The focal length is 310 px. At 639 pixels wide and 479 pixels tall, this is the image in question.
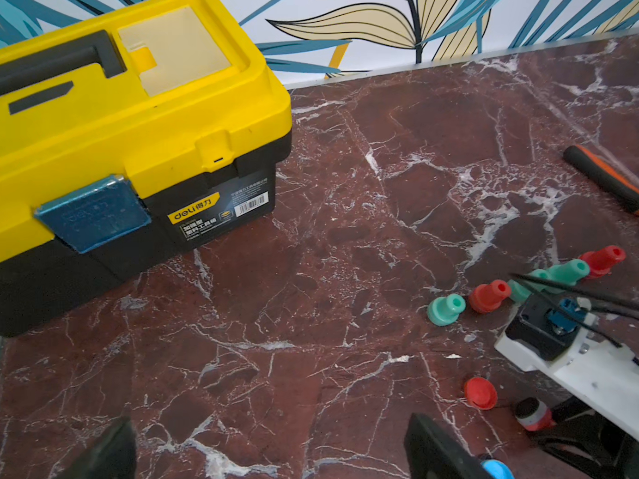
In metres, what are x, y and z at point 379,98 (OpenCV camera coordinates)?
(0.087, -0.202, 0.508)

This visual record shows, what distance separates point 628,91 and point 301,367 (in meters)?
0.626

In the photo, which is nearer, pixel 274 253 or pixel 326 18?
pixel 274 253

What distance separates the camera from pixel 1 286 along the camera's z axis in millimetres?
216

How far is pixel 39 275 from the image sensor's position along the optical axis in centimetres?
23.3

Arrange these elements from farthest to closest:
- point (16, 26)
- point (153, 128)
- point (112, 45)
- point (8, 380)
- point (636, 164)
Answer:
point (636, 164), point (16, 26), point (8, 380), point (112, 45), point (153, 128)

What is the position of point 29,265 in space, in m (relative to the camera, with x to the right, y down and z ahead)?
(-0.228, 0.019, 0.211)

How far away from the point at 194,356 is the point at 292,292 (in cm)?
12.3

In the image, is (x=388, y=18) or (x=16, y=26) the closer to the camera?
(x=16, y=26)

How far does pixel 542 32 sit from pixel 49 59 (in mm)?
742

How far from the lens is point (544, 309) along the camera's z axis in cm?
25.4

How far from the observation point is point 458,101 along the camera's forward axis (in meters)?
0.518

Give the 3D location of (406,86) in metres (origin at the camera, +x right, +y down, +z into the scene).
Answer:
(0.131, -0.224, 0.526)

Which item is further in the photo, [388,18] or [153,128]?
[388,18]

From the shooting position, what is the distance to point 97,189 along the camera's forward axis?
20.4cm

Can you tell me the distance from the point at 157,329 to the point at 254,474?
6.48 inches

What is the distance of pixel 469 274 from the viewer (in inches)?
15.03

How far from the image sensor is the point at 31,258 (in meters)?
0.208

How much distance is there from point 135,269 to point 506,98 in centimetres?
57.5

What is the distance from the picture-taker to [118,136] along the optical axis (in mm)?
201

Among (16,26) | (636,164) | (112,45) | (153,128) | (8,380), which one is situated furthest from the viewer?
(636,164)

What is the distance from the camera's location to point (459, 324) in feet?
1.159

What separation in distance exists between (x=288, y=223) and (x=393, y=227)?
130 millimetres
